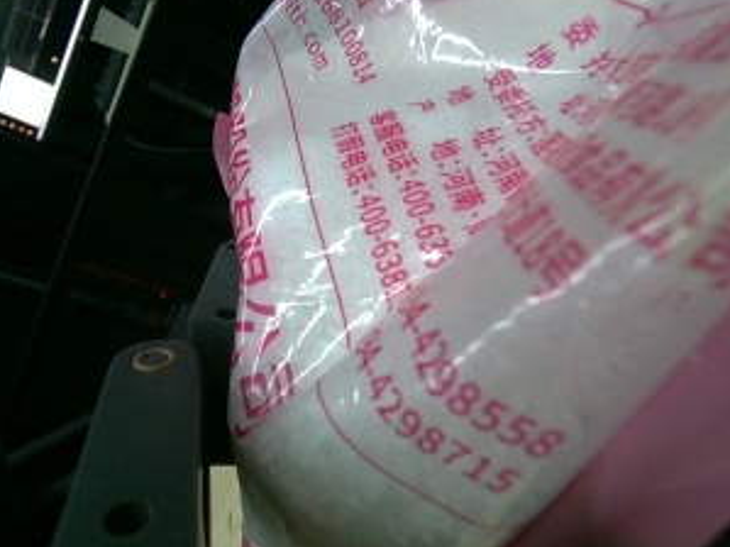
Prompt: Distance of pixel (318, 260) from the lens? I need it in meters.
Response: 0.08 m

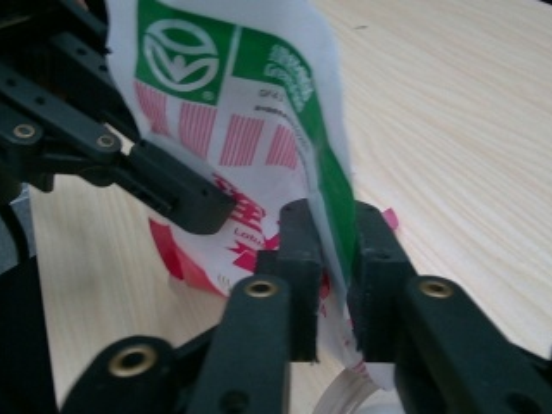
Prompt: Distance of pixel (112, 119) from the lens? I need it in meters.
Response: 0.15 m

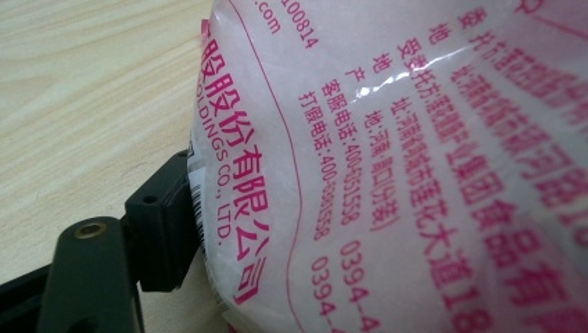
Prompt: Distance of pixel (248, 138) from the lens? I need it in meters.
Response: 0.09 m

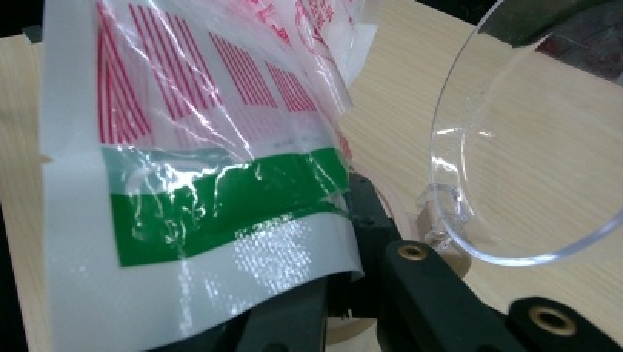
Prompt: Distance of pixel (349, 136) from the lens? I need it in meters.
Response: 0.31 m

